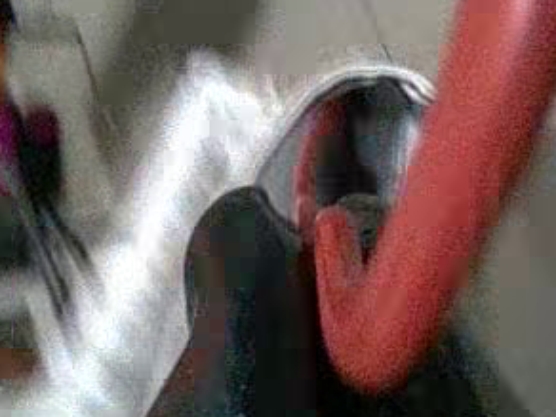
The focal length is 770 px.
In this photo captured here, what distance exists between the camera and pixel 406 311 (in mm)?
55

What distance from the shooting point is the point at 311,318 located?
0.234ft

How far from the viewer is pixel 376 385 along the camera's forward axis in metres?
0.060

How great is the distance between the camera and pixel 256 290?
0.242ft

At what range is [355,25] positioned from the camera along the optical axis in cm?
99.1

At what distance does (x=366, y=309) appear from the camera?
0.057 metres

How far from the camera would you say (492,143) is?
0.054 meters

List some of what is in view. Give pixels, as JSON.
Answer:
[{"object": "red hanger", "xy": [484, 63]}]

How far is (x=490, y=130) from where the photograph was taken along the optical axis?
0.053 metres
